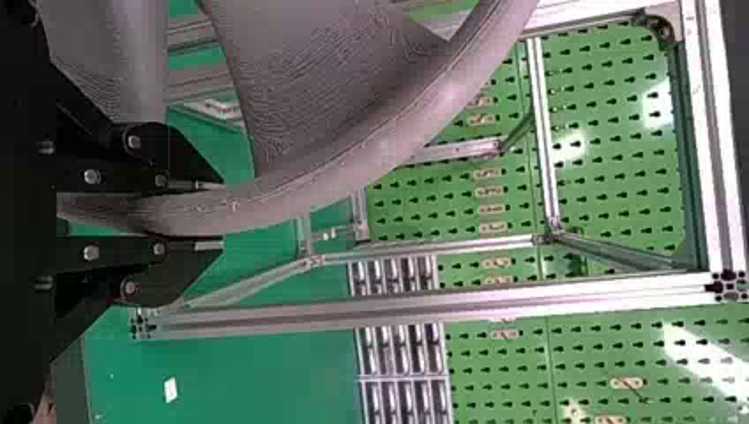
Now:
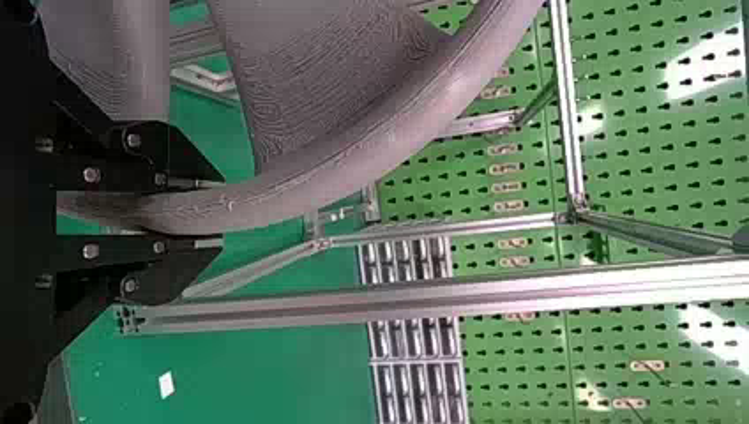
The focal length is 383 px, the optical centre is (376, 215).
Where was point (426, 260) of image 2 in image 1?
[414, 278]
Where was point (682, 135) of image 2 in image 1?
[653, 162]
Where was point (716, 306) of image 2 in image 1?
[689, 325]
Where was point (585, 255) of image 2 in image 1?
[566, 275]
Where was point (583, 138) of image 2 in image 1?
[562, 164]
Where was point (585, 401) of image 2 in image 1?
[568, 419]
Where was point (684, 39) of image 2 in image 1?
[652, 75]
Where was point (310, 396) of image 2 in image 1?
[300, 408]
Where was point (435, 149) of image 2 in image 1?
[423, 172]
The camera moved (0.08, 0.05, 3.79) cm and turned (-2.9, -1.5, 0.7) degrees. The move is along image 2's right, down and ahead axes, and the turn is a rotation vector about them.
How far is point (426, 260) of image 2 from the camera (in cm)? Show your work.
Same point in image 1: (414, 278)
Lens distortion: small
With the camera's turn undone = (414, 278) rotated by (2.9, 1.5, -0.7) degrees = (425, 258)
Shift in y = 258 - 260 = -2 px, too small to triangulate
Depth by eye ~ 94.1 cm
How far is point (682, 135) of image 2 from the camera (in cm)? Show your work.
Same point in image 1: (653, 162)
Lens distortion: small
With the camera's turn undone = (653, 162) rotated by (2.9, 1.5, -0.7) degrees = (670, 137)
Shift in x = 670 - 682 = -12 px
Pixels from centre = 670 - 376 = 294 px
Depth = (focal length * move right - pixels from centre * move ahead) / shift = (383 * 0.08 - 294 * 3.79) / (-12) = (30.64 - 1114.26) / (-12) = -1083.62 / (-12) = 90.3 cm
